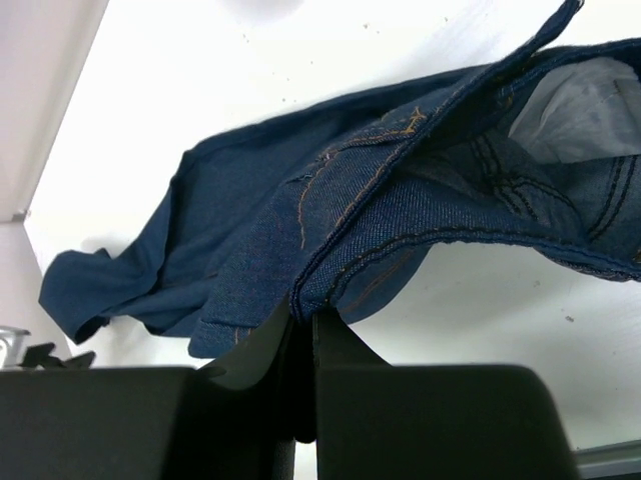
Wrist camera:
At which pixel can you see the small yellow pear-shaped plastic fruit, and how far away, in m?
I can't tell, because I don't see any small yellow pear-shaped plastic fruit.

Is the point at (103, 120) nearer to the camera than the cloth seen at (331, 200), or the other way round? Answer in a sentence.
In this photo, of the cloth seen at (331, 200) and the point at (103, 120), the one closer to the camera is the cloth seen at (331, 200).

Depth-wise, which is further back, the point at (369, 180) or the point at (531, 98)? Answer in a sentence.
Between the point at (369, 180) and the point at (531, 98), the one lying at greater depth is the point at (531, 98).

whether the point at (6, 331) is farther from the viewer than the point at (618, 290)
yep

